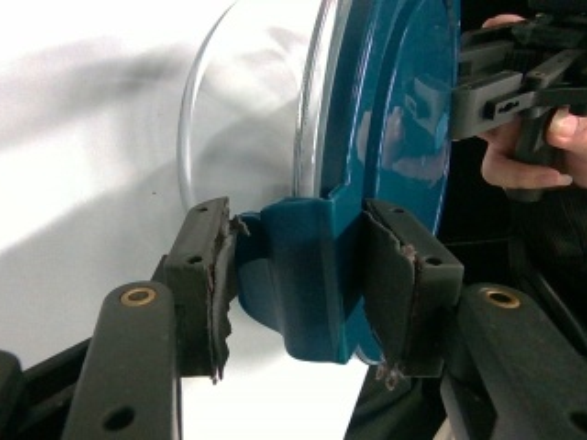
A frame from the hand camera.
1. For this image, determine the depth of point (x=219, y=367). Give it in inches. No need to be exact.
3
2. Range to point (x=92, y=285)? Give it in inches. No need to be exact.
5
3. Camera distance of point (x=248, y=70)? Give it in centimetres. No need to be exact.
22
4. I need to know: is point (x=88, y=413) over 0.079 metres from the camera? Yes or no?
no
